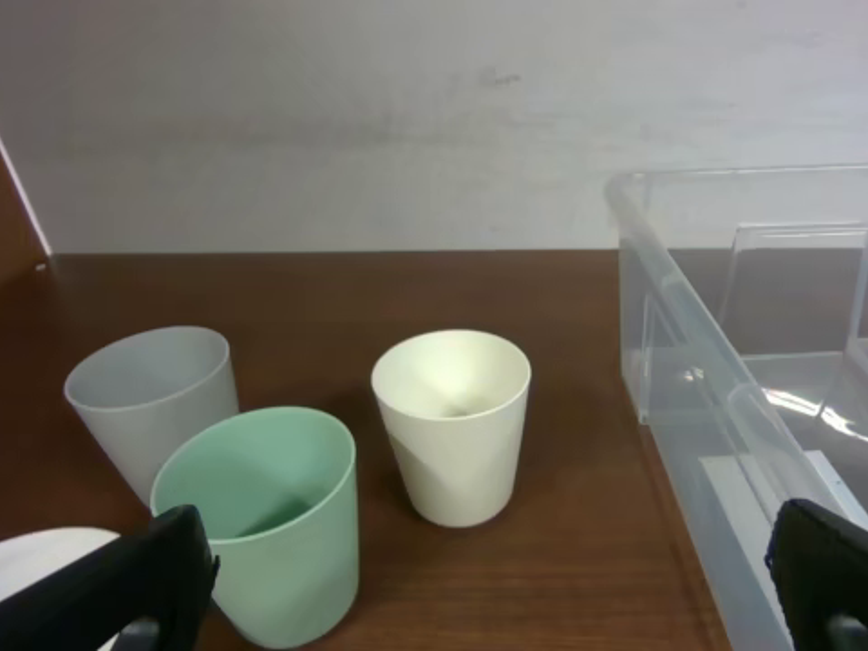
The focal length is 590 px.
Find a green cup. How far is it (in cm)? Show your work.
Pixel: (264, 471)
Endpoints: (217, 424), (348, 608)
Size in pixels = sqrt((348 - 217)**2 + (608 - 424)**2) = 226 px
Physical size ~ 10.1 cm
Depth = focal length * physical size / size in pixels = 590 * 10.1 / 226 = 26.4 cm
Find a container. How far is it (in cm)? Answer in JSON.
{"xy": [847, 292], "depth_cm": 41.6}
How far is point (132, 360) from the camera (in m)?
0.328
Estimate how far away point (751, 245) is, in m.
0.402
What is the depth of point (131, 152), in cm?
61.0
